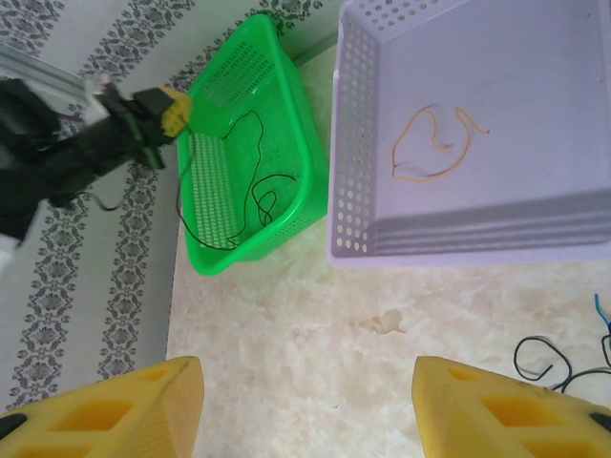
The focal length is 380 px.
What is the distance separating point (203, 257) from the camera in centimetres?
56.9

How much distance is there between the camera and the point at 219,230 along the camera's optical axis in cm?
61.8

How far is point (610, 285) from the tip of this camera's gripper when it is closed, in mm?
322

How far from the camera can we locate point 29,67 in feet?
2.254

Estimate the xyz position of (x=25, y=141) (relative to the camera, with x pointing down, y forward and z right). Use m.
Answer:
(-0.093, 0.379, -0.286)

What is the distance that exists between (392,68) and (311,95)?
0.491ft

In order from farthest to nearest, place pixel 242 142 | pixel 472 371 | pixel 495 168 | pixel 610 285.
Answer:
pixel 242 142, pixel 495 168, pixel 610 285, pixel 472 371

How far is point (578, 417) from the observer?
0.204 feet

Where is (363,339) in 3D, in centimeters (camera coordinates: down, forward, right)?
(12.7, 44.9, 6.9)

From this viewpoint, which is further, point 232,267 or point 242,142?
point 242,142

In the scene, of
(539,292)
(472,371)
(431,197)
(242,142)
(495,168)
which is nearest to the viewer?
(472,371)

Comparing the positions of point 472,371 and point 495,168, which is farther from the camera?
point 495,168

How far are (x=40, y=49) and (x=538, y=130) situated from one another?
79.9 cm

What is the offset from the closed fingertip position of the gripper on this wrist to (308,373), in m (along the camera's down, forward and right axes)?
(0.151, 0.403, 0.003)

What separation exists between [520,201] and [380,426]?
10.99 inches

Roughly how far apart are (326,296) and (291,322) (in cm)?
7.4

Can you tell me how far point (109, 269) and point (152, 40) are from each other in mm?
445

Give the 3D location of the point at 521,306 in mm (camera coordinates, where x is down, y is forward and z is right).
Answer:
(68, 341, 198)

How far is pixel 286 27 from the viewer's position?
0.611 m

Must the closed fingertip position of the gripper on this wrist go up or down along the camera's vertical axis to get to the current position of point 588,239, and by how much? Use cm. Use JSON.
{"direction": "up", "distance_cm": 2.9}

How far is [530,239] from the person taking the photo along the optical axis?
1.132 feet

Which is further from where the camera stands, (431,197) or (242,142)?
(242,142)

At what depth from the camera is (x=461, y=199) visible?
15.64 inches

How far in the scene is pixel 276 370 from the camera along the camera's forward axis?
536mm

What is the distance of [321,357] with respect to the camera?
19.14 inches

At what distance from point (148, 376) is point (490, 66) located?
0.450 meters

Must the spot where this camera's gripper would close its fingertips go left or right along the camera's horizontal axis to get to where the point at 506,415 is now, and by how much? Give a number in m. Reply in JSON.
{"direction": "right", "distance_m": 0.038}
